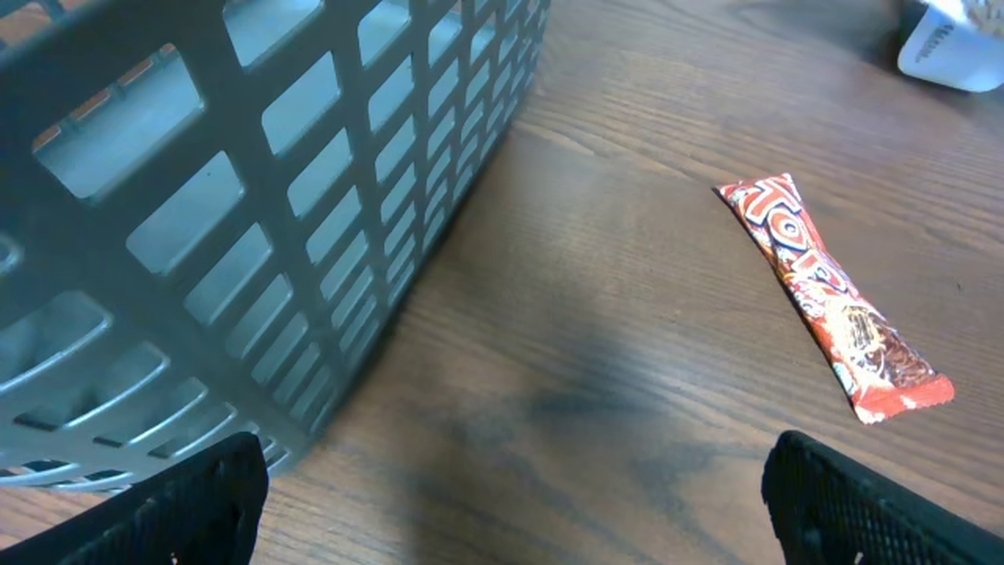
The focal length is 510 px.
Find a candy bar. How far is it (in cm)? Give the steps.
Position in the image: (830, 298)
Edge pixels: (735, 184), (911, 408)
Apparent size = sqrt((911 - 735)^2 + (408 - 184)^2) = 285 px
True size: about 16.9 cm
Depth = focal length * true size / apparent size = 510 * 16.9 / 285 = 30.2 cm
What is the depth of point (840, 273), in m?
0.311
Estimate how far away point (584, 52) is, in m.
0.443
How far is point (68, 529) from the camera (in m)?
0.061
